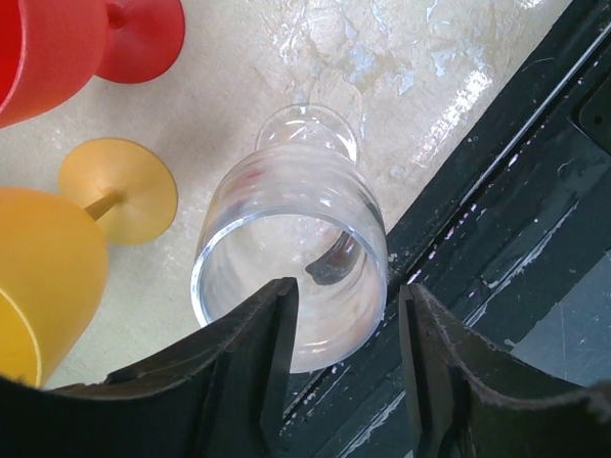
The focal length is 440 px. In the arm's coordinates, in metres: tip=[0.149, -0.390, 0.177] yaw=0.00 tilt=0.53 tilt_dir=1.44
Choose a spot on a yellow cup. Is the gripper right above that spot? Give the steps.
Yellow cup: pixel (18, 256)
Spot straight below the gripper: (346, 276)
Offset right in the image ~ -0.112 m
Offset up in the image ~ 0.009 m
Image right, in the arm's axes = (cos(yaw), sin(yaw)) = (cos(0.00), sin(0.00)) = (1.000, 0.000)
Image up, in the arm's axes = (-sin(yaw), cos(yaw)) = (0.000, 1.000)
Move = offset right * image right + offset up * image up = -0.112 * (1.000, 0.000) + 0.009 * (0.000, 1.000) = (-0.112, 0.009) m
Goal = tip + move = (0.149, -0.390) + (-0.112, 0.009) = (0.037, -0.381) m
Length of the move = sqrt((-0.112)**2 + 0.009**2) = 0.112 m
Lined up (within 0.02 m)? 0.112 >= 0.02, so no
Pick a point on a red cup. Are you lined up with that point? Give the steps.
Red cup: pixel (37, 28)
Spot straight below the gripper: (346, 276)
Offset right in the image ~ -0.083 m
Offset up in the image ~ 0.080 m
Image right, in the arm's axes = (cos(yaw), sin(yaw)) = (cos(0.00), sin(0.00)) = (1.000, 0.000)
Image up, in the arm's axes = (-sin(yaw), cos(yaw)) = (0.000, 1.000)
Move = offset right * image right + offset up * image up = -0.083 * (1.000, 0.000) + 0.080 * (0.000, 1.000) = (-0.083, 0.080) m
Goal = tip + move = (0.149, -0.390) + (-0.083, 0.080) = (0.066, -0.310) m
Length of the move = sqrt((-0.083)**2 + 0.080**2) = 0.115 m
Lined up (within 0.02 m)? 0.115 >= 0.02, so no
